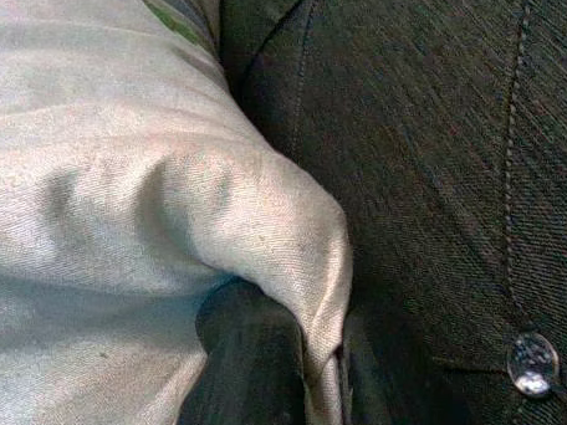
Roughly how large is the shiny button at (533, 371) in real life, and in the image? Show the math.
Actual span: about 1.8 cm
Edge pixels: (533, 331), (533, 398)
Span in the image = 398 - 331 = 67 px
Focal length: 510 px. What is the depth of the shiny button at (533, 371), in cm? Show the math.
Depth = focal length * actual span / span in the image = 510 * 1.8 / 67 = 13.7 cm
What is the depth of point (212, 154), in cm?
9.0
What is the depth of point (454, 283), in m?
0.152
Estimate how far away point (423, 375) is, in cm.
6.6
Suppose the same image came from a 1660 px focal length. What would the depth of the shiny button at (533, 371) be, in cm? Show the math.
Depth = focal length * actual span / span in the image = 1660 * 1.8 / 67 = 44.6 cm
